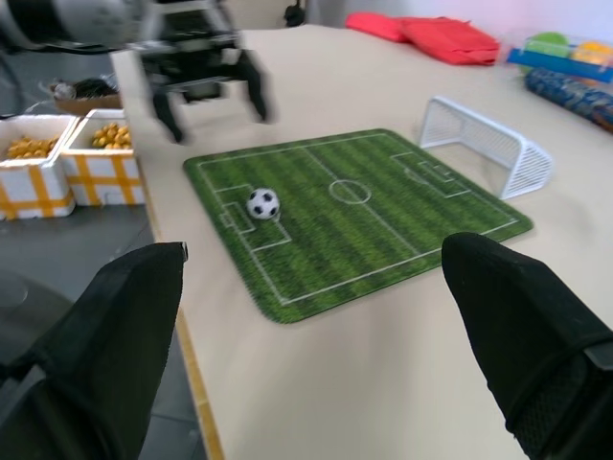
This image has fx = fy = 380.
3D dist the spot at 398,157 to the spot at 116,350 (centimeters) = 35.0
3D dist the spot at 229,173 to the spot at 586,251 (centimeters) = 28.5
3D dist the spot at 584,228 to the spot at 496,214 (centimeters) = 7.1
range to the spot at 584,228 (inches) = 11.9
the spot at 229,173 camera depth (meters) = 0.327
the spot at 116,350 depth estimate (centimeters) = 6.4
